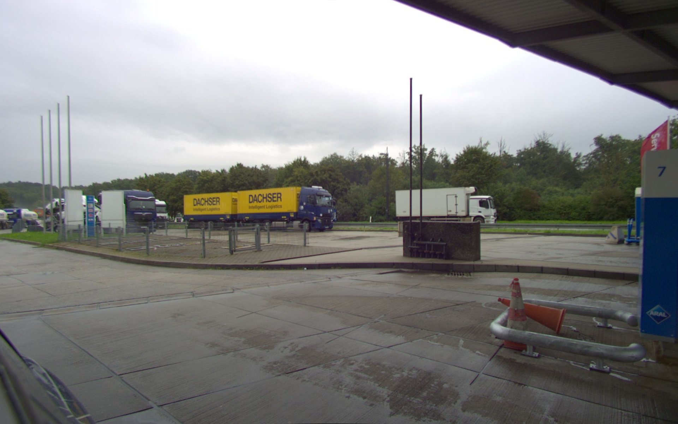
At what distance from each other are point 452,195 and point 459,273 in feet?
93.8

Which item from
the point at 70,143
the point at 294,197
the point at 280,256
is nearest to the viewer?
the point at 280,256

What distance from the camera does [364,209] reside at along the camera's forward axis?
5313cm

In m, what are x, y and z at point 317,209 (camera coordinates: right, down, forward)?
(-1.37, -0.13, 30.46)

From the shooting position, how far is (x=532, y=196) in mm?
40155

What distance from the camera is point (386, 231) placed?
29.8 metres

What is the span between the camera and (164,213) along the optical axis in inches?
1827

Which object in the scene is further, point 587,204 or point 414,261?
point 587,204

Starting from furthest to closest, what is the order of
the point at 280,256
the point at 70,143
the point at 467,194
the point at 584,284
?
1. the point at 467,194
2. the point at 70,143
3. the point at 280,256
4. the point at 584,284

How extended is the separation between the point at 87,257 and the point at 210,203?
24828 mm

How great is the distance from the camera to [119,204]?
2284 cm

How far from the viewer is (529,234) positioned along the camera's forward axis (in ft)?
76.6

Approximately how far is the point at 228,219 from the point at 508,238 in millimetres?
26444

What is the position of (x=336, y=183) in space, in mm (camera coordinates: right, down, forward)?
(429, -4118, 54471)

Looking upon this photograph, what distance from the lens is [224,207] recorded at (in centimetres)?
3686

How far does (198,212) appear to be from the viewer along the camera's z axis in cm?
3902

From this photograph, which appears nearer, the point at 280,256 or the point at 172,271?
the point at 172,271

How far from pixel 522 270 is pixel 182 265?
916 centimetres

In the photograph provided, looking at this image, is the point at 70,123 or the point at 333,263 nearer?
the point at 333,263

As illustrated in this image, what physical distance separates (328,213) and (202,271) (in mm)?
22136

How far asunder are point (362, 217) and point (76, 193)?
1416 inches

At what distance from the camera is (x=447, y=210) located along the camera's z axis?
3620cm

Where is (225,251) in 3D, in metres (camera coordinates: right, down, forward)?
(-3.93, 1.45, 12.85)
